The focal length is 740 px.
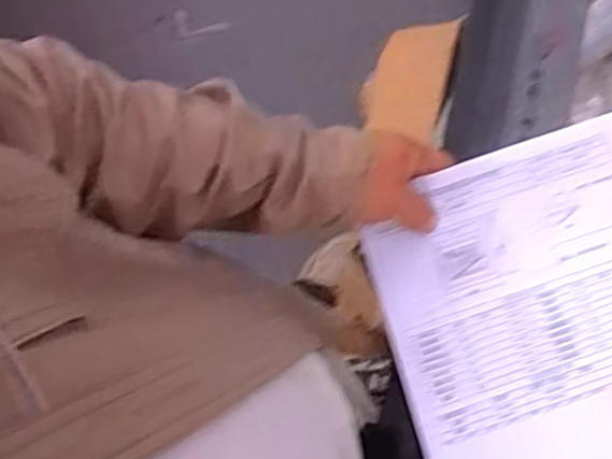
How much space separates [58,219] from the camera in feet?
1.037

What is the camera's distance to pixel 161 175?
0.457m

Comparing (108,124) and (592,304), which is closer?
(108,124)

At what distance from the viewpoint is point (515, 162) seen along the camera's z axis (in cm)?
53.1

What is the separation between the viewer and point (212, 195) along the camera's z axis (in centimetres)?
47.3

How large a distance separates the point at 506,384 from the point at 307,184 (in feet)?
0.680

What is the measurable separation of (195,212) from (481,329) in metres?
0.225

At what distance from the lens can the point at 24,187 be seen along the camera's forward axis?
0.308m

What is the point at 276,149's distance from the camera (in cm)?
47.0

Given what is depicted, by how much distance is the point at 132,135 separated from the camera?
17.43 inches

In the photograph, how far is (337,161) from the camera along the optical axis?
485 millimetres

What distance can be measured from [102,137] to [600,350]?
1.219ft

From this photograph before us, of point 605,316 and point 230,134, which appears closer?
point 230,134

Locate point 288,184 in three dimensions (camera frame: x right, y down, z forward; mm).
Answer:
(-10, -29, 480)

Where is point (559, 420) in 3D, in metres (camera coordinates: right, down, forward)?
(0.182, 0.138, 0.511)

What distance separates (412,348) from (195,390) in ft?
0.791

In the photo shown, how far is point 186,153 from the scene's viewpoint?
0.463 meters

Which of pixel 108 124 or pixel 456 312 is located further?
pixel 456 312

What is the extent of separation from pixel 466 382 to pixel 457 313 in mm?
51

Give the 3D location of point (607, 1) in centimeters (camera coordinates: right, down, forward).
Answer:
(36.4, -27.6, 85.5)

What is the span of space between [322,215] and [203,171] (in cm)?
8.4
